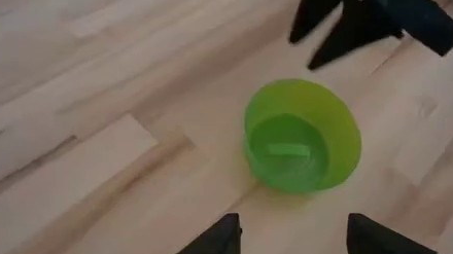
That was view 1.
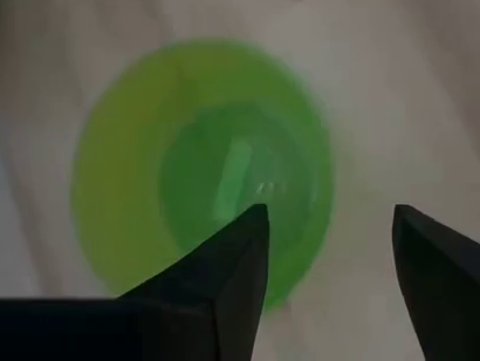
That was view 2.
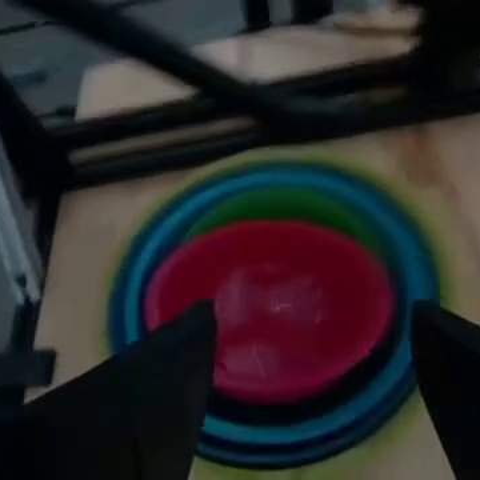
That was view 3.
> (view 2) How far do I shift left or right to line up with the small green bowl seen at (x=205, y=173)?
57 millimetres left.
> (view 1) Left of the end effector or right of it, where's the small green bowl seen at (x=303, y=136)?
Right.
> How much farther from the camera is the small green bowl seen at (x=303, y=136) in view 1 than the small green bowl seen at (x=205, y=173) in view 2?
171 millimetres.
